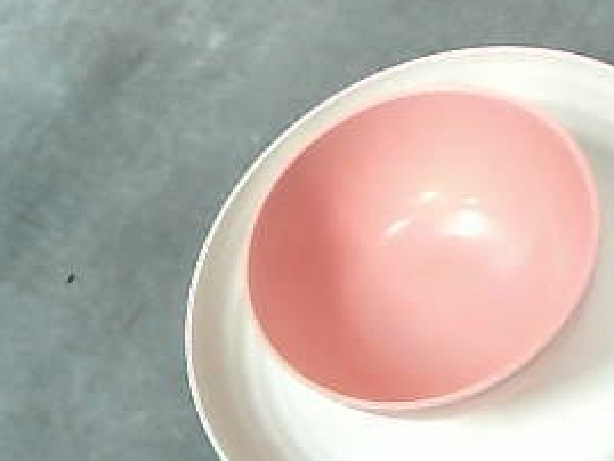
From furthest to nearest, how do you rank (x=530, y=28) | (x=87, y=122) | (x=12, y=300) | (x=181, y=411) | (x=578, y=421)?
(x=87, y=122) > (x=12, y=300) > (x=530, y=28) > (x=181, y=411) > (x=578, y=421)

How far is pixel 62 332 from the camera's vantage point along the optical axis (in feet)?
1.464

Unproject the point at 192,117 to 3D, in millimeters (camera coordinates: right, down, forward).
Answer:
(-53, -53, 481)

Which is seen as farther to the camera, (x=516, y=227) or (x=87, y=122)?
(x=87, y=122)

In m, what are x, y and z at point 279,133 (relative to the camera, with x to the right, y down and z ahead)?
(-0.012, -0.043, 0.458)

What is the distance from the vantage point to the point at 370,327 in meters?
0.382

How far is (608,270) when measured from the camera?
369mm

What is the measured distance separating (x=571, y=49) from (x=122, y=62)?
22.2cm

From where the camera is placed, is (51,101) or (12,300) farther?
(51,101)

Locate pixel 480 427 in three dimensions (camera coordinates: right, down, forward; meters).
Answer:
(0.060, 0.068, 0.353)

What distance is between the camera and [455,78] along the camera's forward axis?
16.23 inches

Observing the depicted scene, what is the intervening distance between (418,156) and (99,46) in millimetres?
215

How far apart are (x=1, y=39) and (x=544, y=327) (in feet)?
1.175

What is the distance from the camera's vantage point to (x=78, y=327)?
0.444 meters

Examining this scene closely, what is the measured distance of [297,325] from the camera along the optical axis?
14.16 inches

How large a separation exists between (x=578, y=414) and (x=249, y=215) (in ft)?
0.490

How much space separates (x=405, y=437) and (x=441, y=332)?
41 millimetres

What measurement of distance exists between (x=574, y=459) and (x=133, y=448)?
0.561ft

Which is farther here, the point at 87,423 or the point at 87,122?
the point at 87,122

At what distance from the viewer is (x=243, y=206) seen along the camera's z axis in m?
0.414

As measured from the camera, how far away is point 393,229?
0.404 m

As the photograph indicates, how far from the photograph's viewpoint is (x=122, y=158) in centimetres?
48.5

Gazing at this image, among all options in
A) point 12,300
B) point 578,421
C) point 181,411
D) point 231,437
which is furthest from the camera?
point 12,300
